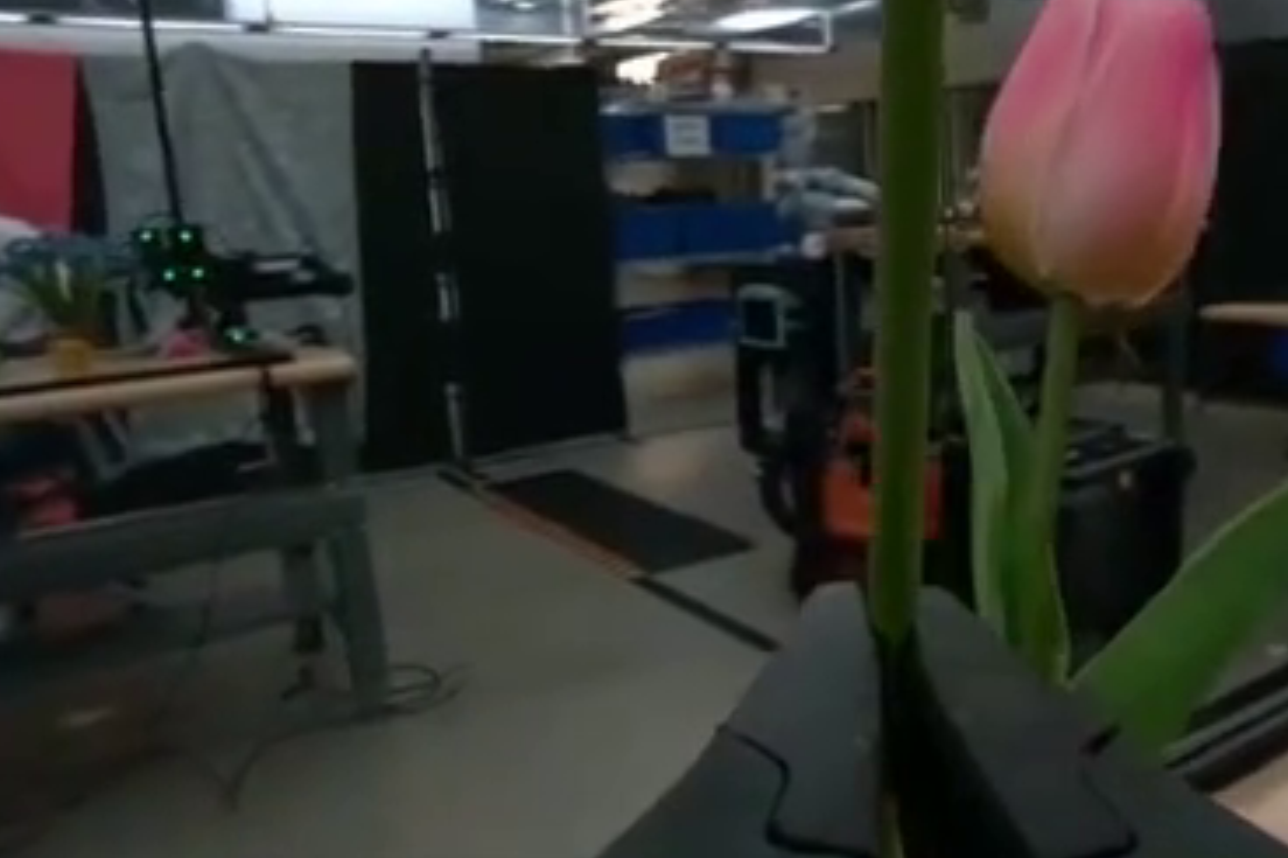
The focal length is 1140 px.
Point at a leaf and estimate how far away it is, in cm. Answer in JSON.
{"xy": [1153, 674], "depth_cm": 14.2}
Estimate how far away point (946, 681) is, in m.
0.084
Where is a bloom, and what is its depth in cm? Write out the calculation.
Position in the image: (1097, 173)
Edges: (1001, 94), (1211, 173)
Span in pixels = sqrt((1211 - 1001)**2 + (173 - 94)**2) = 224 px
Physical span ~ 3.0 cm
Depth = focal length * physical span / span in pixels = 1140 * 3.0 / 224 = 15.3 cm
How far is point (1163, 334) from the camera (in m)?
3.898
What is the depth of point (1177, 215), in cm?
15.2
